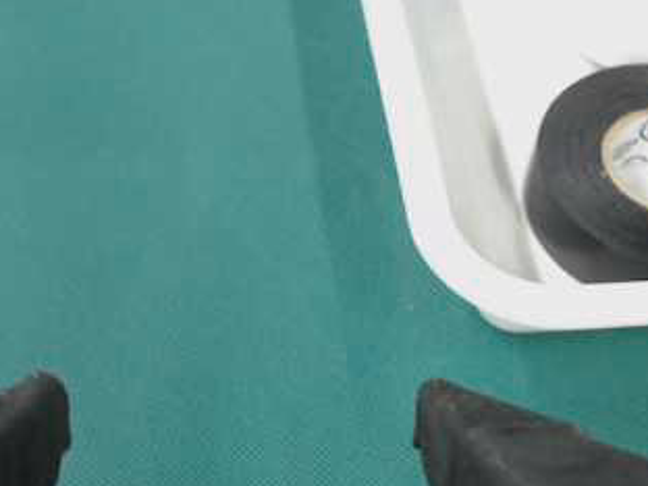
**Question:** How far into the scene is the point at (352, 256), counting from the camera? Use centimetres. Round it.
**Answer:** around 35 cm

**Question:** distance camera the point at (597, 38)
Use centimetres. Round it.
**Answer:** around 39 cm

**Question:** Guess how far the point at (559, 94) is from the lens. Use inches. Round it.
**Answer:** around 14 in

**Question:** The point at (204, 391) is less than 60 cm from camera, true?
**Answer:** yes

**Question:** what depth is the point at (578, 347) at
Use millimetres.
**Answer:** around 342 mm

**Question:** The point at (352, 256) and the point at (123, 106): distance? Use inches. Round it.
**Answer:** around 3 in

